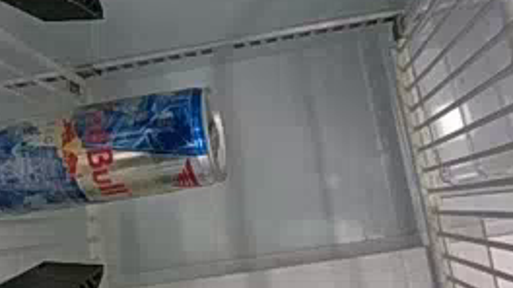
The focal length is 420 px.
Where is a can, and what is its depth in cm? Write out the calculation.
Pixel: (135, 146)
Edges: (81, 108), (97, 202)
Span in the image = sqrt((97 - 81)^2 + (202 - 108)^2) = 95 px
Physical span: about 4.9 cm
Depth = focal length * physical span / span in the image = 420 * 4.9 / 95 = 21.7 cm
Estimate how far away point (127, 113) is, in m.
0.209
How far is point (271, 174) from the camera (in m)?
0.374
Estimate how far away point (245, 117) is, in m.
0.381
